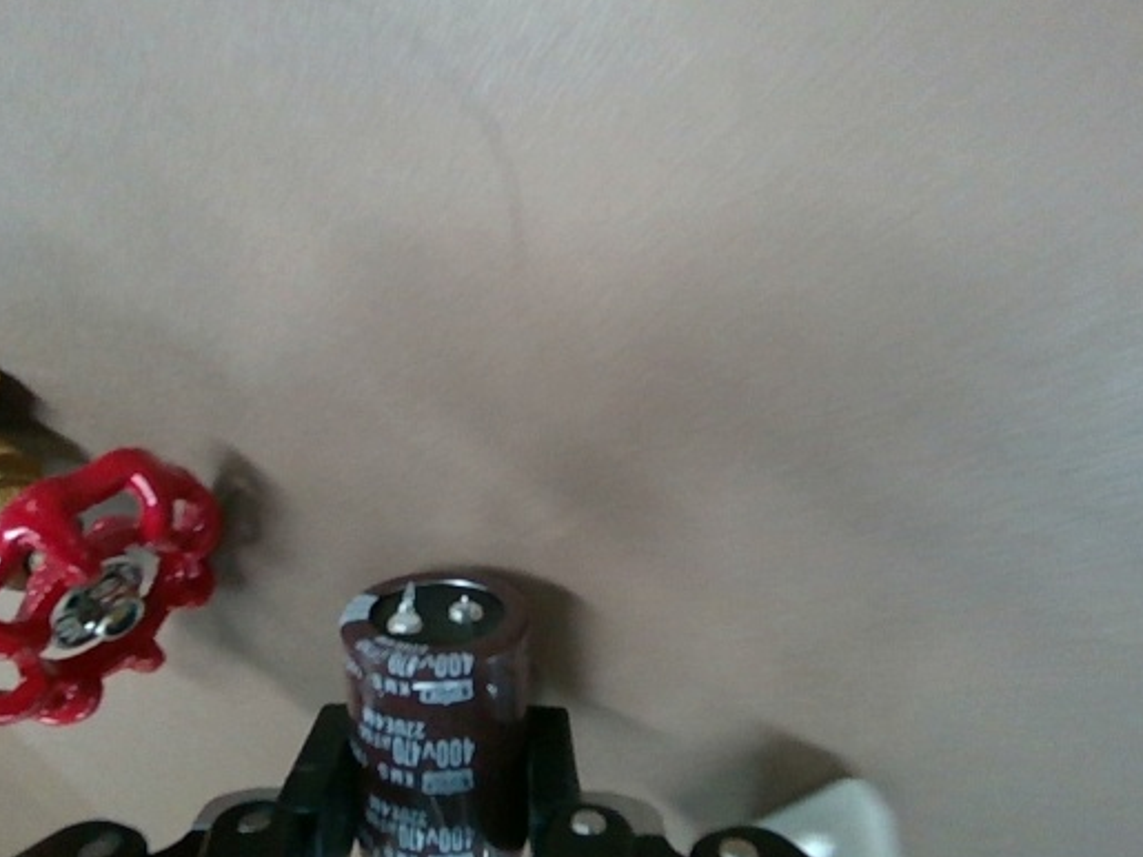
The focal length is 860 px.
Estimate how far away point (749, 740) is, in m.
0.16
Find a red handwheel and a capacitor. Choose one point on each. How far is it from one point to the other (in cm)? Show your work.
Red handwheel: pixel (105, 578), depth ≈ 14.0 cm
Capacitor: pixel (436, 644), depth ≈ 13.2 cm
Offset across the image ≈ 5.5 cm
Depth offset = 14.0 - 13.2 = 0.8 cm
Total distance = sqrt(offset across the image^2 + depth offset^2) = sqrt(5.5^2 + 0.8^2) = 5.6 cm
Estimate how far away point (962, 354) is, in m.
0.13
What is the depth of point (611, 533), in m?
0.15
